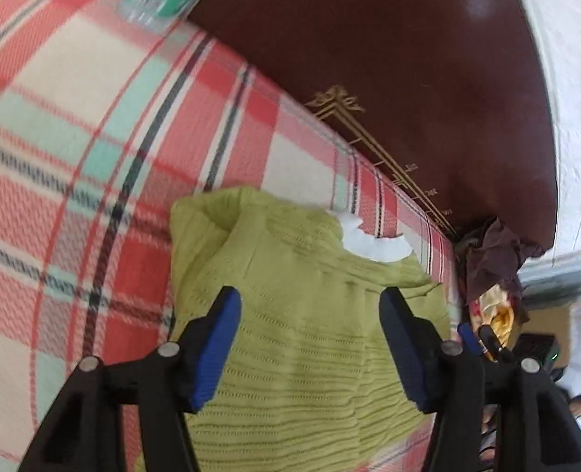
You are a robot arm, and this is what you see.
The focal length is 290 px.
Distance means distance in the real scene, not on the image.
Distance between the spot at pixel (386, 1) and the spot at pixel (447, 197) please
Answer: Around 32.7 cm.
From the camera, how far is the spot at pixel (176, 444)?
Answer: Around 4.6 cm.
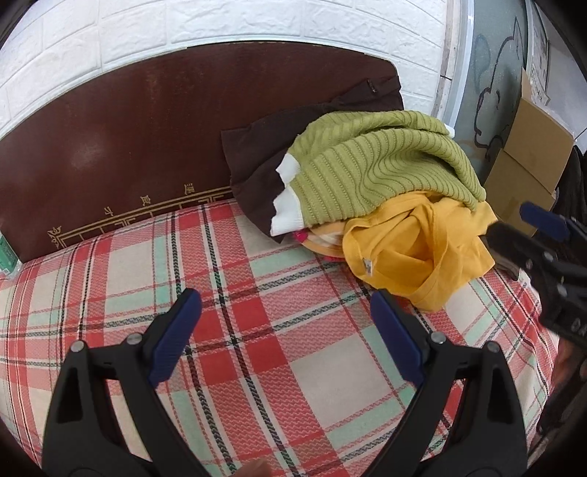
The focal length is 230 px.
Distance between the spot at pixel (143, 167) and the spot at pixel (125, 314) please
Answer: Around 20.4 cm.
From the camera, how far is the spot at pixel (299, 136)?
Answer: Around 29.3 cm.
